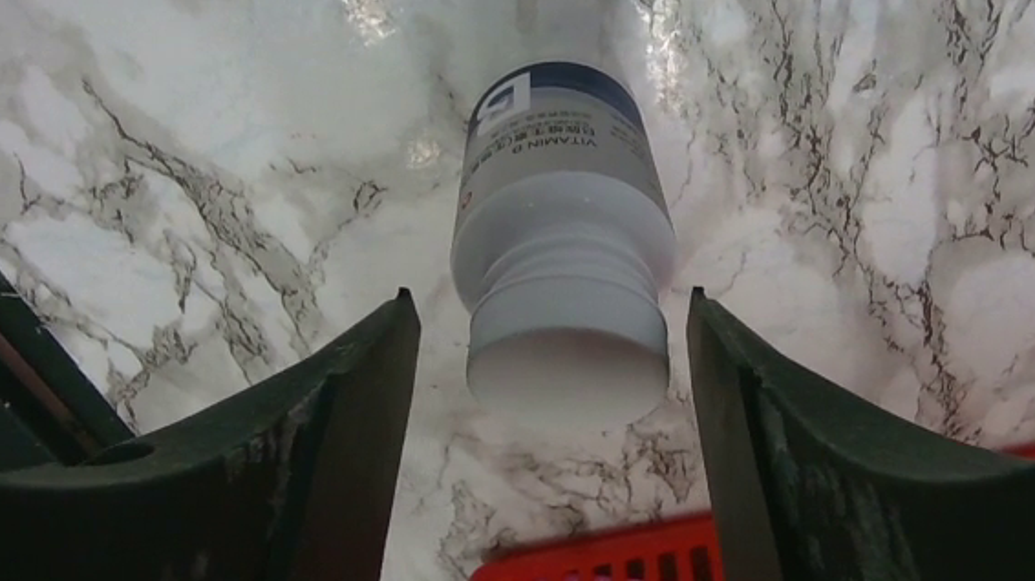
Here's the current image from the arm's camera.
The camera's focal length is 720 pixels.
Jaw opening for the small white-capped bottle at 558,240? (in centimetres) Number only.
4.7
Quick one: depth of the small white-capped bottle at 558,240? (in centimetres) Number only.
13.7
